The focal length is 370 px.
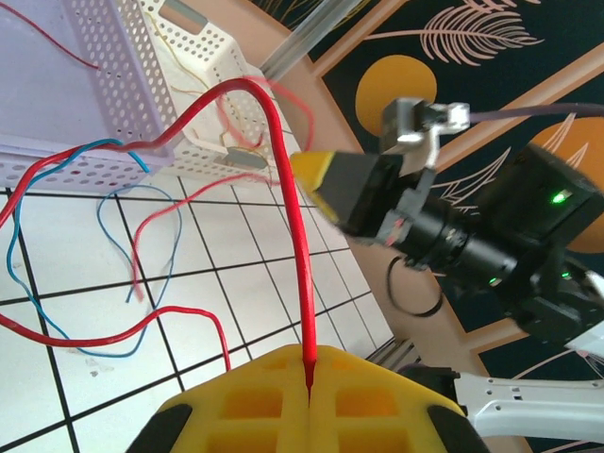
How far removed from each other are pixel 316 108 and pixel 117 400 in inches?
30.02

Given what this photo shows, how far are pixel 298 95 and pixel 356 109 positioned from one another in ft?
0.539

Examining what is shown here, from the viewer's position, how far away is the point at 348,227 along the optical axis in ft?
0.955

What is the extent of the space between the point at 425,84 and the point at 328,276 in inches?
17.67

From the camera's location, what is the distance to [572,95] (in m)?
0.638

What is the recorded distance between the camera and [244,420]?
0.197 feet

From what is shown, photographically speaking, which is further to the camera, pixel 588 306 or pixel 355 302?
pixel 355 302

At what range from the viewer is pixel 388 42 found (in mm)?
806

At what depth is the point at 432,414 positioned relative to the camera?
61mm

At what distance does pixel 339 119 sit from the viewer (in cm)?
87.5

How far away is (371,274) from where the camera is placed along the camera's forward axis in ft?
2.753

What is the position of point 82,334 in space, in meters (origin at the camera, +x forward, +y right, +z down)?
(0.314, -0.185, 0.090)

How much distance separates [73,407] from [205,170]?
1.027 feet

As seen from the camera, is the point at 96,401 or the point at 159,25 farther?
the point at 159,25

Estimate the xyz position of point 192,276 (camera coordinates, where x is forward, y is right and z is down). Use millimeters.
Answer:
(438, -126, 56)

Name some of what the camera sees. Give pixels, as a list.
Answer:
- red wire (301, 245)

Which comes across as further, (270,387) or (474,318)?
(474,318)

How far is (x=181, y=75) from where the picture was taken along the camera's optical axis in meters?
0.626
